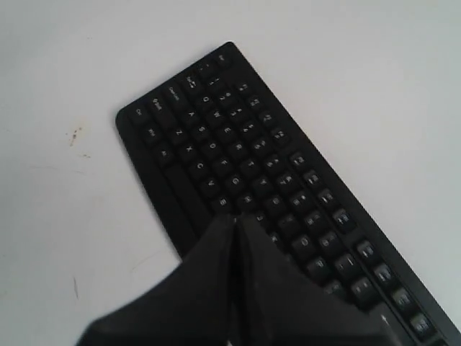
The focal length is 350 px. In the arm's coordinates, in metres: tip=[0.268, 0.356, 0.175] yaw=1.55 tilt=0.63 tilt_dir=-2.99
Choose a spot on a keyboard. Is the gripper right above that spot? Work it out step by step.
Keyboard: at (215, 147)
Going straight down, the gripper lands at: (253, 257)
Gap right in the image ≈ -0.033 m
Gap up in the image ≈ 0.092 m
Image right, in the arm's axes = (cos(yaw), sin(yaw)) = (cos(1.55), sin(1.55)) = (0.021, 1.000)
Image up, in the arm's axes = (-sin(yaw), cos(yaw)) = (-1.000, 0.021)
Move = gap right * image right + gap up * image up = -0.033 * (0.021, 1.000) + 0.092 * (-1.000, 0.021) = (-0.093, -0.031) m
Target = tip + move = (0.268, 0.356) + (-0.093, -0.031) = (0.175, 0.325) m
Distance to move = sqrt((-0.093)^2 + (-0.031)^2) = 0.098 m
Lined up (within 0.02 m)? 0.098 >= 0.02, so no
